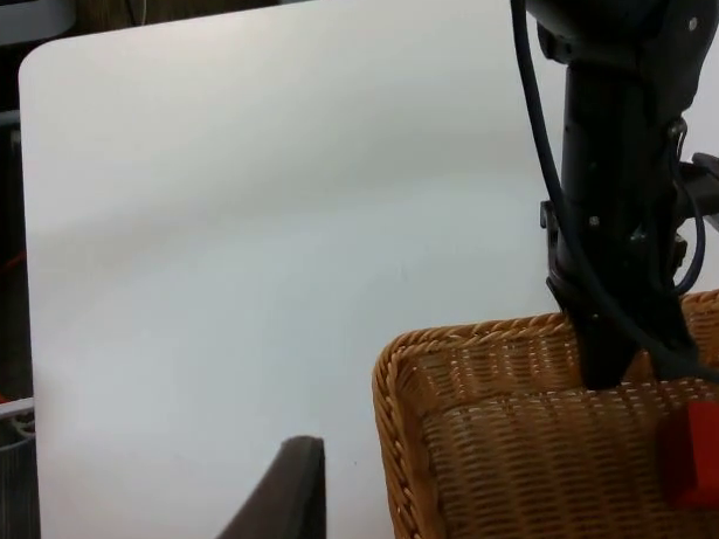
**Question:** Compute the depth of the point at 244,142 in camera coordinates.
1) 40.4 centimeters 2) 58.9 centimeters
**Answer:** 2)

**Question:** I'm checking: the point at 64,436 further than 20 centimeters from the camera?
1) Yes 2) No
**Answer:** 1)

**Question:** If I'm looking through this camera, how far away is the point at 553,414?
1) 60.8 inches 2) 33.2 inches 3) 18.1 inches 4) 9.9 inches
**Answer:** 3)

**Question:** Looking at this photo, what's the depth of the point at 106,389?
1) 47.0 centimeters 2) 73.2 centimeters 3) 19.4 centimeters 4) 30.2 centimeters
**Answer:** 1)

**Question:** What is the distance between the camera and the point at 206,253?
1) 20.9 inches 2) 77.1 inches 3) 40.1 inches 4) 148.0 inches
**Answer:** 1)

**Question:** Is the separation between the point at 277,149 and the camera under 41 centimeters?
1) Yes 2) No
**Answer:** 2)

